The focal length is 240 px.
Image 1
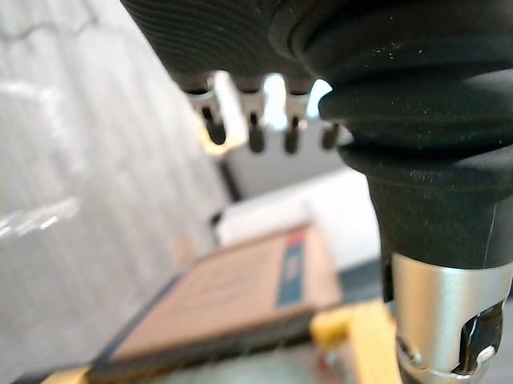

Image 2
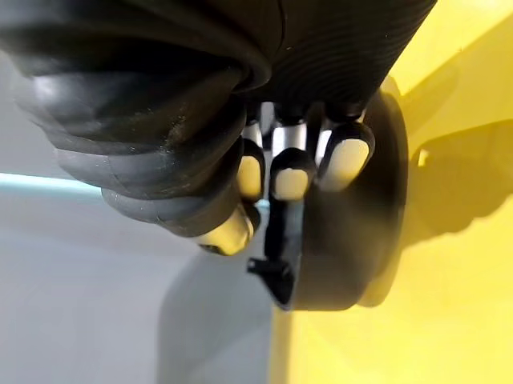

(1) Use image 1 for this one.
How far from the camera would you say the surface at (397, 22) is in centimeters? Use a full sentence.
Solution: The distance between the lens and the surface at (397, 22) is 4.4 centimetres.
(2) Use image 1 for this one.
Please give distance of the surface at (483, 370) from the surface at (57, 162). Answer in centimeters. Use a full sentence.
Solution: The segment joining the surface at (483, 370) and the surface at (57, 162) has a length of 93.6 centimetres.
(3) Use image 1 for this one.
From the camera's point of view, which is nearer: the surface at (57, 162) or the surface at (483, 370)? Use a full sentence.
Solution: Of the surface at (57, 162) and the surface at (483, 370), the one in front from the camera's view is the surface at (483, 370).
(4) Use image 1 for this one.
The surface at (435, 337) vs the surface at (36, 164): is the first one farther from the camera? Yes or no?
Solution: No.
